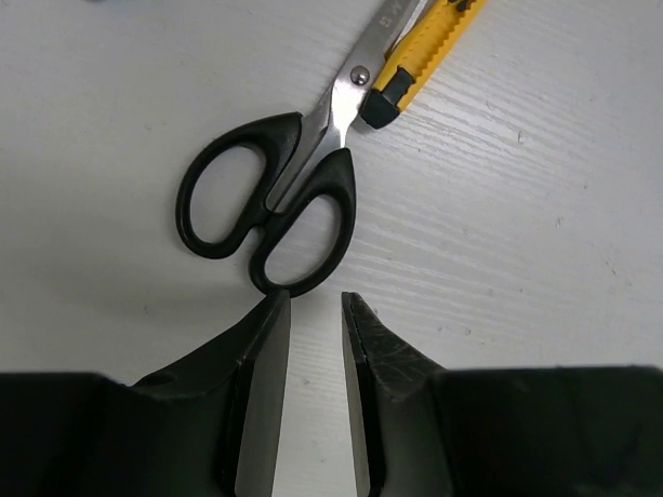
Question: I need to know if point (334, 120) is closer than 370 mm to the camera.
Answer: Yes.

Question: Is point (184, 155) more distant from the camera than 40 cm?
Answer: No.

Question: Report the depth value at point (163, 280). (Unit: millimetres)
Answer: 159 mm.

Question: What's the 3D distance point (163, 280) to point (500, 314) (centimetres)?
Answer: 14.2 cm.

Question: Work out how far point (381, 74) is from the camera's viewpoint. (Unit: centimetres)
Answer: 15.3 cm.

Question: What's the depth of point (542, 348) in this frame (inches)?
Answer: 7.6 in.

